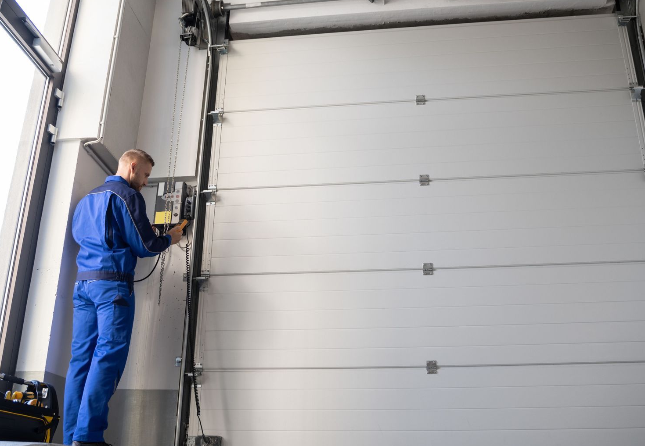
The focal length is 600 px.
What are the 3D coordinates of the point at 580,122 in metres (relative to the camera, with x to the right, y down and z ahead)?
(2.23, -0.87, 5.24)

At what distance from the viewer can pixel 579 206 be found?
16.3ft

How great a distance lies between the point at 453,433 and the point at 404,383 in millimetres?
505

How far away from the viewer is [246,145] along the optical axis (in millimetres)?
5500

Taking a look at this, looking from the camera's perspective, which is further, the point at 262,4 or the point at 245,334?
the point at 262,4

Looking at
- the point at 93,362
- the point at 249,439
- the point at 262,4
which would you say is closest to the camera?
the point at 93,362

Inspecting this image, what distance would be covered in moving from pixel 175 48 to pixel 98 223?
240cm

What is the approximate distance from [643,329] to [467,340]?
51.9 inches

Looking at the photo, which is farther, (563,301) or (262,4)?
(262,4)

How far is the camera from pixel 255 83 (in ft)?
18.8

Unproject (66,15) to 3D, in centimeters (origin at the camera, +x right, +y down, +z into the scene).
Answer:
(-227, -184, 532)

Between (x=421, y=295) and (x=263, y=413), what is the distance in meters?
1.56

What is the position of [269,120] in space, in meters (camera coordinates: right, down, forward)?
(-0.49, -0.94, 5.56)

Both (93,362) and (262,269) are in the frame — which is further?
(262,269)

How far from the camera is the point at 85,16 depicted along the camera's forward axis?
17.6 ft

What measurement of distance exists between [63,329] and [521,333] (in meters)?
3.56

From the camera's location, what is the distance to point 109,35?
5.27 m

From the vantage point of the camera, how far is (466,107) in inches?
212

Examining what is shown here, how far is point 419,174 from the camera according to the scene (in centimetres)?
522

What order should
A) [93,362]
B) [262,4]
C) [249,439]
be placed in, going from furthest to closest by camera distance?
[262,4], [249,439], [93,362]

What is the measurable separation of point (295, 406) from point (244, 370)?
0.50 m

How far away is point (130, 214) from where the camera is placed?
424 centimetres

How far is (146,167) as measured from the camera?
4.58 m
